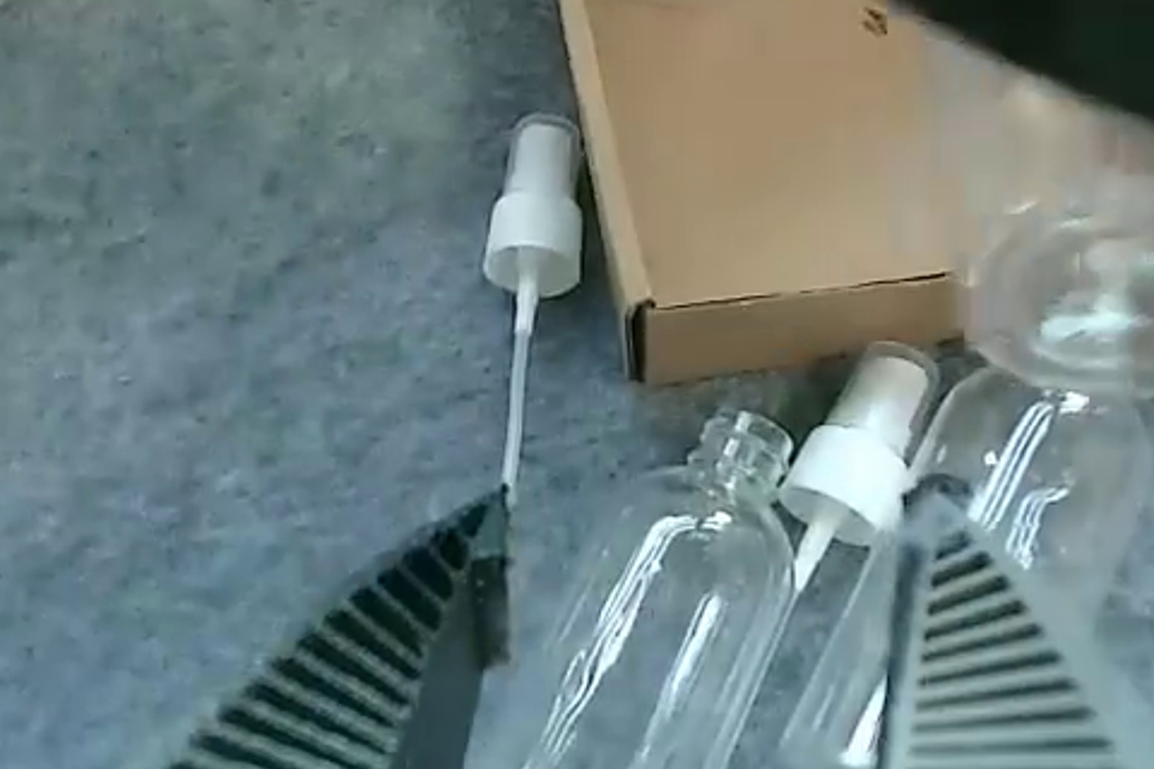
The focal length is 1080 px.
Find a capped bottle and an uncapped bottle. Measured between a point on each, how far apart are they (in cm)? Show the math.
Capped bottle: pixel (1013, 474), depth ~ 23.7 cm
Uncapped bottle: pixel (650, 705), depth ~ 22.4 cm
Difference in the image plane ~ 9.3 cm
Depth difference = 23.7 - 22.4 = 1.3 cm
Straight-line distance = sqrt(difference in the image plane**2 + depth difference**2) = sqrt(9.3**2 + 1.3**2) = 9.4 cm
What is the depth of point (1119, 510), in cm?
23.2
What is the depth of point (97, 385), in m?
0.265
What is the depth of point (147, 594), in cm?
24.3
